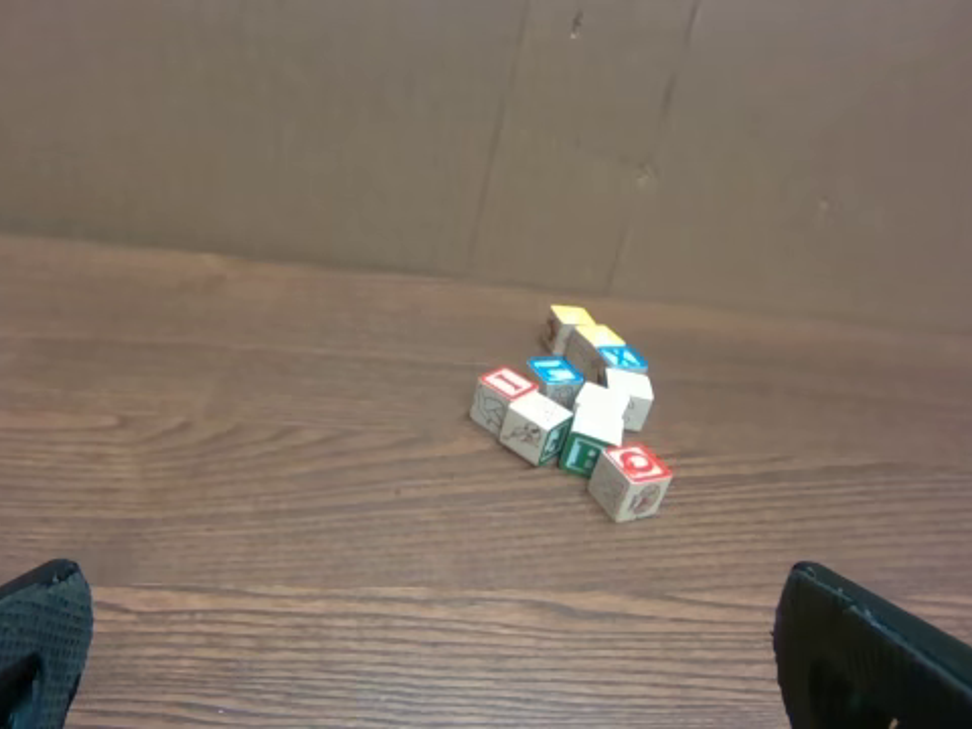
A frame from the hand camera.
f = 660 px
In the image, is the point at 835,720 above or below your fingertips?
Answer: below
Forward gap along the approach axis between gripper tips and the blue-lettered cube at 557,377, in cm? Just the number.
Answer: 31.5
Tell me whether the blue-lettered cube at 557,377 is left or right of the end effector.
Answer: right
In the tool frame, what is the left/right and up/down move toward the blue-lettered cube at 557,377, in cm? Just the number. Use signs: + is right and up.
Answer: (8.8, -12.5)
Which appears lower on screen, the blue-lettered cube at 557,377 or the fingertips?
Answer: the fingertips
